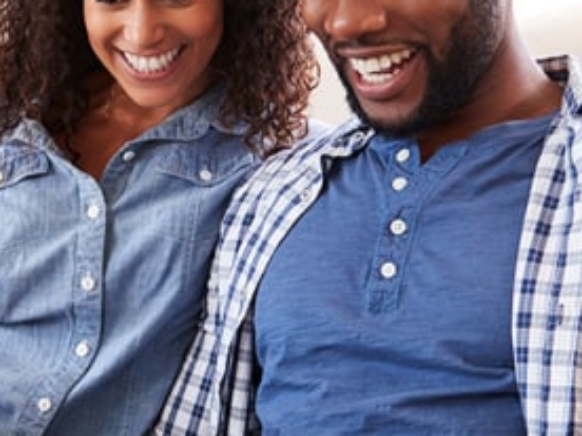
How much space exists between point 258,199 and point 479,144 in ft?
0.67

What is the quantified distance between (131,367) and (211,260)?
112 mm

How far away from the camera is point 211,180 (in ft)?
4.07

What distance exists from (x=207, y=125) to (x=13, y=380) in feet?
0.90

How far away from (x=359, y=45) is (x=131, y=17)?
0.25 m

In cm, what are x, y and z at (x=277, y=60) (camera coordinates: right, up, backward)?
(-1, 14, -129)

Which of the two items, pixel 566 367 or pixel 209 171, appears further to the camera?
pixel 209 171

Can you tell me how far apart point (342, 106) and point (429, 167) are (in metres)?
0.87

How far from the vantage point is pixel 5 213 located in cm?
125

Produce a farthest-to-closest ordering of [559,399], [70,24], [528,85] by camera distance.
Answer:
1. [70,24]
2. [528,85]
3. [559,399]

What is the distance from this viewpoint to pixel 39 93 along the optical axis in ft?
4.34

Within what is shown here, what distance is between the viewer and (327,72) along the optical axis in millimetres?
1965

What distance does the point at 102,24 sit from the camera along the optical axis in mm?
1250

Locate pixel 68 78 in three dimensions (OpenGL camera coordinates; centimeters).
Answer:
(-21, 13, -134)

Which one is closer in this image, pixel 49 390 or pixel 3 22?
pixel 49 390

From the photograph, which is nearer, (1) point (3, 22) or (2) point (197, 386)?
(2) point (197, 386)

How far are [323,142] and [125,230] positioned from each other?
182 mm

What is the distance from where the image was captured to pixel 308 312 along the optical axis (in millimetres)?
1054

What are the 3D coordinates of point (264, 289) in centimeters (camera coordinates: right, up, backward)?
(-2, -5, -111)

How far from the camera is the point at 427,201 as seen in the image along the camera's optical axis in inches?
41.1

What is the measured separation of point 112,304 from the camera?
120 centimetres

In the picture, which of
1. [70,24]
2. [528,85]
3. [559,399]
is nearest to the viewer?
[559,399]

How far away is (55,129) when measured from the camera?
4.33 feet
